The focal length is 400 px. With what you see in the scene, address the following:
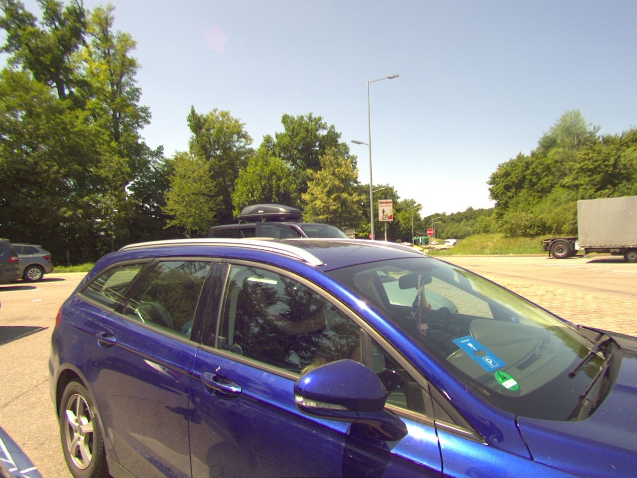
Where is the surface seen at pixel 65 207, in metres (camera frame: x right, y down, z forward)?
(-15.81, -1.92, 24.51)

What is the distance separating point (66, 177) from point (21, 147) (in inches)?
165

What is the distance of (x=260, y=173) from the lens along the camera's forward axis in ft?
115

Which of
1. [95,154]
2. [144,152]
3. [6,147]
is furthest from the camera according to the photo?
[144,152]

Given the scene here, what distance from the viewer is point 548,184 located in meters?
44.6

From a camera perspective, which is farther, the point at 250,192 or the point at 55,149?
the point at 250,192

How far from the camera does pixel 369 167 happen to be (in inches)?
1073

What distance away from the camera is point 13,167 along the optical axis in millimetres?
22547

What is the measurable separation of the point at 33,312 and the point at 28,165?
65.8 ft

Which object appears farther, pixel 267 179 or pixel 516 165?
pixel 516 165

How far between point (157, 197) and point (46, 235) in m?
11.1

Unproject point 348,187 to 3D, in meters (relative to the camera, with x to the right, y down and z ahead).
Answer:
(1.85, -3.05, 24.43)

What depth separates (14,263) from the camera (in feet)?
42.7

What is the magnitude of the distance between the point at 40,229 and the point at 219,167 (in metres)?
19.8

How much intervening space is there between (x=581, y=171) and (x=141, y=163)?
4276cm

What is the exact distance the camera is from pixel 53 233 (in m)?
27.2

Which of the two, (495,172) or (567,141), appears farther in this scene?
(495,172)

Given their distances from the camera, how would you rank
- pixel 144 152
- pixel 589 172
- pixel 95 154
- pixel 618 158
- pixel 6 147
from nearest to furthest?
pixel 6 147, pixel 95 154, pixel 618 158, pixel 589 172, pixel 144 152

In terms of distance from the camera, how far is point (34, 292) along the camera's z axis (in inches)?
491

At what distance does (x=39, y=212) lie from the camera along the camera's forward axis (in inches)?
1106

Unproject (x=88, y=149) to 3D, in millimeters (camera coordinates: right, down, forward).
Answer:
(-16316, -6146, 27885)

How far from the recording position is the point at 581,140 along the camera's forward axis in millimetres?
42340

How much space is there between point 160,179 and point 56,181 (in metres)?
13.2
